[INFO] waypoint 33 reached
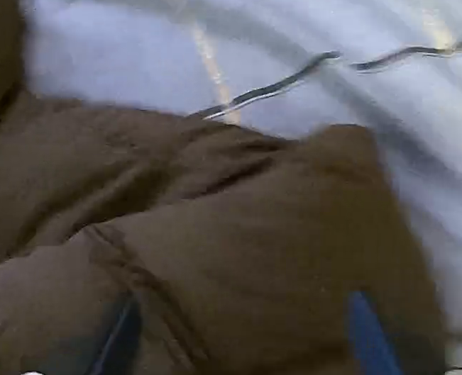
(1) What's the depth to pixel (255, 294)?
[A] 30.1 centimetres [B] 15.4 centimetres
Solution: [B] 15.4 centimetres
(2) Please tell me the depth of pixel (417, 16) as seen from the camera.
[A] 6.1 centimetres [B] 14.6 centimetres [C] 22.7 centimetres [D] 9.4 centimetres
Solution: [C] 22.7 centimetres
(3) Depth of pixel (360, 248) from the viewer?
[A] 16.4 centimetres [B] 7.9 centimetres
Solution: [A] 16.4 centimetres
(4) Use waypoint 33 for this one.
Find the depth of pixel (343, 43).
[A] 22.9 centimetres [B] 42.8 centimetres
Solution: [A] 22.9 centimetres
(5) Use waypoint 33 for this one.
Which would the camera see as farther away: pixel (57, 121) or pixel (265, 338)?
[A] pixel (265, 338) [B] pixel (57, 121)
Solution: [B] pixel (57, 121)
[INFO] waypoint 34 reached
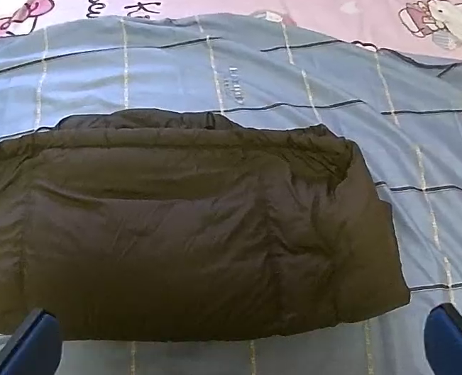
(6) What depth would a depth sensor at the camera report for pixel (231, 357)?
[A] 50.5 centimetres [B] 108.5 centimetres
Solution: [A] 50.5 centimetres
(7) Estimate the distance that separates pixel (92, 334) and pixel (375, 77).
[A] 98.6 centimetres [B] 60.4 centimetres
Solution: [B] 60.4 centimetres
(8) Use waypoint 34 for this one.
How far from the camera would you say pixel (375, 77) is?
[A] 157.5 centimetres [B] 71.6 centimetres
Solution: [B] 71.6 centimetres
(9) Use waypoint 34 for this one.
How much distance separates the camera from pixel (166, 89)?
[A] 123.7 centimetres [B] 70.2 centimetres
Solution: [B] 70.2 centimetres
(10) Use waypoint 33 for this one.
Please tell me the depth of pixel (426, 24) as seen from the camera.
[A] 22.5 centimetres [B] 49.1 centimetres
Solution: [A] 22.5 centimetres
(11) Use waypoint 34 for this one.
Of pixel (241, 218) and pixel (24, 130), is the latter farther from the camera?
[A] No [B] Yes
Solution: [B] Yes
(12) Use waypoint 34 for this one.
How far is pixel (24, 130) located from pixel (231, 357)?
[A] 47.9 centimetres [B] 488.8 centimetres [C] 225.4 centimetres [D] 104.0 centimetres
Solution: [A] 47.9 centimetres
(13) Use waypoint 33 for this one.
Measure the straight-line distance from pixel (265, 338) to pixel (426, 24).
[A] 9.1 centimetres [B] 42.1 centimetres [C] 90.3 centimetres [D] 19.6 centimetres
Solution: [D] 19.6 centimetres
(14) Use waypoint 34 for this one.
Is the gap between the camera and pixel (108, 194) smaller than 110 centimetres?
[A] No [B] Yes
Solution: [B] Yes
